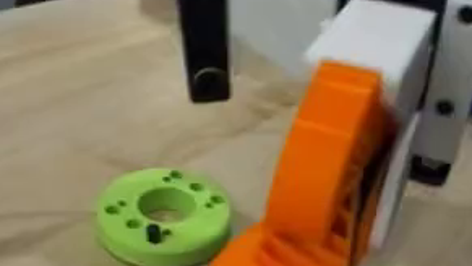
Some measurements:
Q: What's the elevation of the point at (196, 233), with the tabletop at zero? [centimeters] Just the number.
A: 2.1
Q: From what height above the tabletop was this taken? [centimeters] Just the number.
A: 27.9
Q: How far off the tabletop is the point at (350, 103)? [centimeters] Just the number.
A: 20.6
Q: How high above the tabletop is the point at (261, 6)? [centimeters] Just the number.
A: 17.3
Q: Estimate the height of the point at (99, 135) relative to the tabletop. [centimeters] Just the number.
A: 0.0
